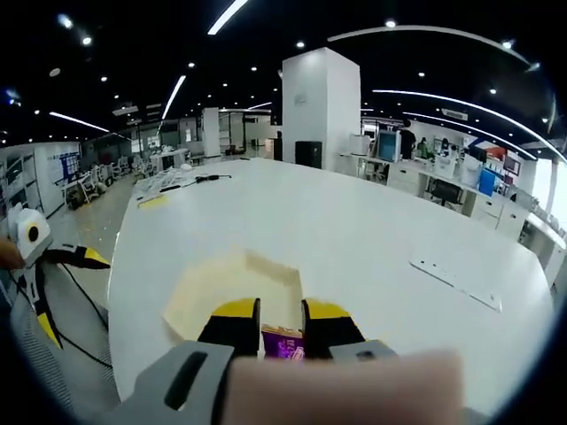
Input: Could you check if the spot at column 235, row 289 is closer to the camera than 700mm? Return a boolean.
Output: true
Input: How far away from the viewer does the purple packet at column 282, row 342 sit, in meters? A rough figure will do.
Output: 0.12
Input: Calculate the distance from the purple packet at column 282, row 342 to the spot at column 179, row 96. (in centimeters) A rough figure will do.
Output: 627
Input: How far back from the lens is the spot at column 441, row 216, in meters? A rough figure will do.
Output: 0.55
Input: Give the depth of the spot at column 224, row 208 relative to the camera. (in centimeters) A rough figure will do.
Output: 62
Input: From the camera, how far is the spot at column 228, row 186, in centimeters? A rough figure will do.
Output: 86
